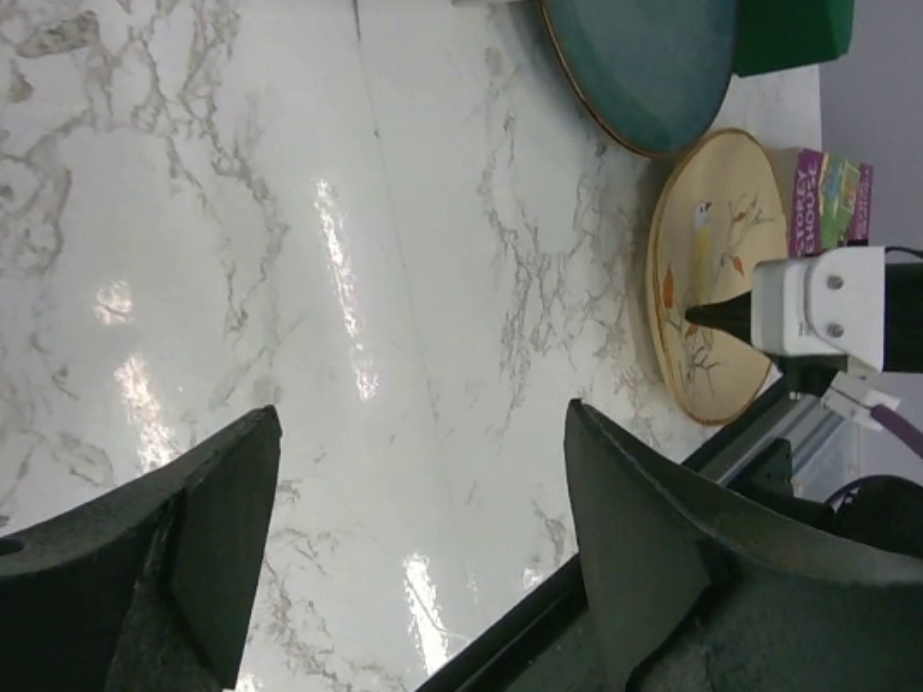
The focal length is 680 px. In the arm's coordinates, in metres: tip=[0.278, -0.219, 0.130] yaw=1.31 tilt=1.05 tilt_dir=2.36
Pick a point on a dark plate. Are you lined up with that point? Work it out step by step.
Dark plate: pixel (644, 52)
Spot straight below the gripper: (201, 385)
Gap right in the image ≈ 0.263 m
Gap up in the image ≈ 0.180 m
Image right, in the arm's axes = (cos(yaw), sin(yaw)) = (cos(1.31), sin(1.31)) = (0.258, 0.966)
Image up, in the arm's axes = (-sin(yaw), cos(yaw)) = (-0.966, 0.258)
Move = gap right · image right + gap up · image up = 0.263 · (0.258, 0.966) + 0.180 · (-0.966, 0.258) = (-0.106, 0.300) m
Target = tip + move = (0.278, -0.219) + (-0.106, 0.300) = (0.172, 0.081) m
Length of the move = √((-0.106)² + 0.300²) = 0.318 m
Lined up (within 0.02 m)? 0.318 ≥ 0.02, so no
